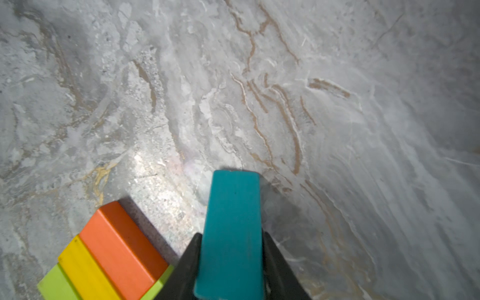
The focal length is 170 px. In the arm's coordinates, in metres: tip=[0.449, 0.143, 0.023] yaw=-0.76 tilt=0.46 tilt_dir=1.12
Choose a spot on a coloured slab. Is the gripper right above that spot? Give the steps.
Coloured slab: at (230, 267)
Going straight down, the gripper lands at: (233, 242)
Offset right in the image ≈ 0.002 m
Offset up in the image ≈ 0.002 m
Image right, in the arm's axes = (cos(yaw), sin(yaw)) = (cos(-0.76), sin(-0.76)) = (0.725, -0.689)
Image up, in the arm's axes = (-sin(yaw), cos(yaw)) = (0.689, 0.725)
Move = offset right × image right + offset up × image up = 0.002 × (0.725, -0.689) + 0.002 × (0.689, 0.725) = (0.003, 0.000) m
Target = tip + move = (0.449, 0.143) + (0.003, 0.000) = (0.452, 0.143) m
Distance to move = √(0.003² + 0.000²) = 0.003 m
Lined up (within 0.02 m)? 0.003 < 0.02, so yes
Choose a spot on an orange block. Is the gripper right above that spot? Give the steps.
Orange block: at (134, 266)
Going straight down, the gripper lands at: (233, 242)
Offset right in the image ≈ -0.065 m
Offset up in the image ≈ -0.022 m
Image right, in the arm's axes = (cos(yaw), sin(yaw)) = (cos(-0.76), sin(-0.76)) = (0.725, -0.689)
Image up, in the arm's axes = (-sin(yaw), cos(yaw)) = (0.689, 0.725)
Move = offset right × image right + offset up × image up = -0.065 × (0.725, -0.689) + (-0.022) × (0.689, 0.725) = (-0.062, 0.029) m
Target = tip + move = (0.449, 0.143) + (-0.062, 0.029) = (0.387, 0.172) m
Distance to move = √((-0.062)² + 0.029²) = 0.068 m
Lined up (within 0.02 m)? 0.068 ≥ 0.02, so no
